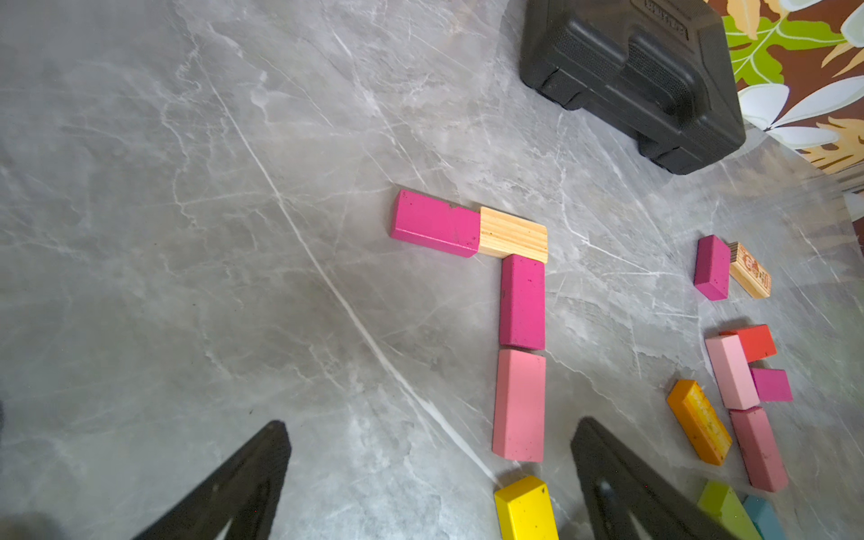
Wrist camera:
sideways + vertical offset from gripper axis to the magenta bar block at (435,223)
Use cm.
0.4 cm right; 2.1 cm up
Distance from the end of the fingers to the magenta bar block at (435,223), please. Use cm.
13.1 cm
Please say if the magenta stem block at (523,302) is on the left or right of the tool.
right
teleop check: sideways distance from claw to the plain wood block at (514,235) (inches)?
2.5 in right
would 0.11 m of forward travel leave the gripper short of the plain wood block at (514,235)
yes
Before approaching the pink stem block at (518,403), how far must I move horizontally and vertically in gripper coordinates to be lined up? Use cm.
5.6 cm right; 7.2 cm down
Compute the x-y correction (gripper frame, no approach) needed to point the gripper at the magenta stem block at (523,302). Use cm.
6.5 cm right; 2.9 cm down
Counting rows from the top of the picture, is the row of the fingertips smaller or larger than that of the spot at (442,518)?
smaller
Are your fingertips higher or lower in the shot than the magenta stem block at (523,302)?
lower
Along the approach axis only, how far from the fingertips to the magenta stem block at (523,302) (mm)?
117 mm
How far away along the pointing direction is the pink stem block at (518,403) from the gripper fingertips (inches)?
2.9 in
